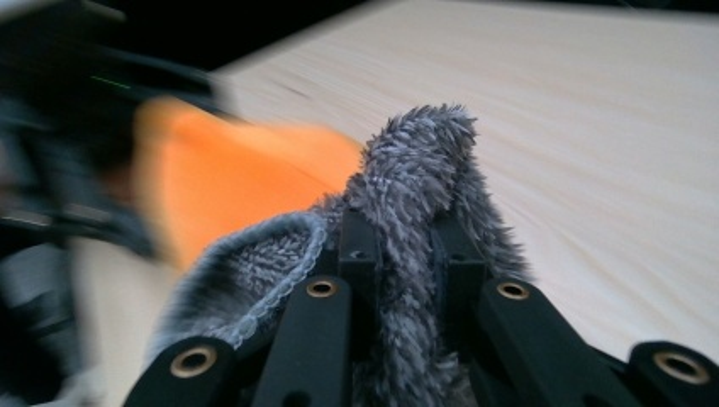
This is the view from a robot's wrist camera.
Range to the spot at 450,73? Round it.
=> about 0.39 meters
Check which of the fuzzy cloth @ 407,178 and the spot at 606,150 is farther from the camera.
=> the spot at 606,150
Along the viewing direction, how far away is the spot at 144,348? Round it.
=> about 0.22 meters
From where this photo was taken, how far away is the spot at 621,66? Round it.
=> about 0.33 meters
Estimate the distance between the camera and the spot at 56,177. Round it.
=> about 0.16 meters
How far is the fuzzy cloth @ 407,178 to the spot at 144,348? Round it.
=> about 0.21 meters
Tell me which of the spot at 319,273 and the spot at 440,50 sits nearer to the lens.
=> the spot at 319,273
